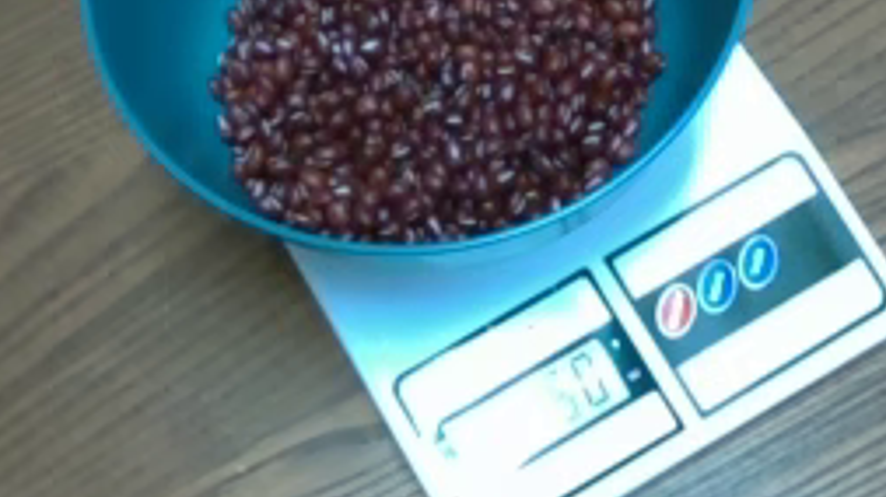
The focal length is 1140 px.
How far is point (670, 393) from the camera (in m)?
0.333
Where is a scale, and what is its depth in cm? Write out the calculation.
Pixel: (576, 358)
Edges: (382, 418), (820, 161)
Size in the image = sqrt((820 - 382)**2 + (418 - 161)**2) = 508 px
True size ~ 15.2 cm
Distance from the camera = focal length * true size / size in the image = 1140 * 15.2 / 508 = 34.1 cm
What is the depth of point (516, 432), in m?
0.332
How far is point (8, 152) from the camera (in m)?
0.384
